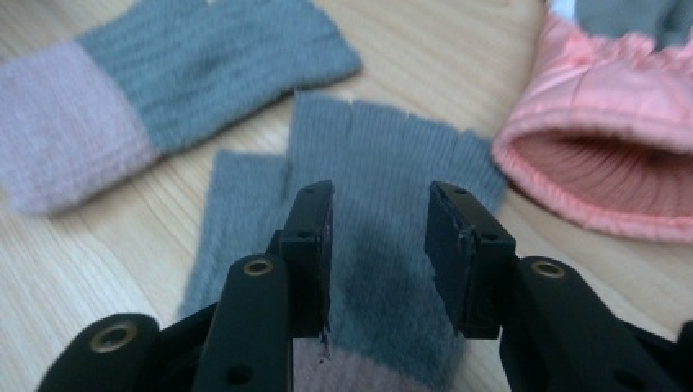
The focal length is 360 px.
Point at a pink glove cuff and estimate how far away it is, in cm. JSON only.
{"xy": [592, 142], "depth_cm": 12.2}
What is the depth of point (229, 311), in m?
0.059
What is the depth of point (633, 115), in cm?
10.5
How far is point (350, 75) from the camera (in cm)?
17.6
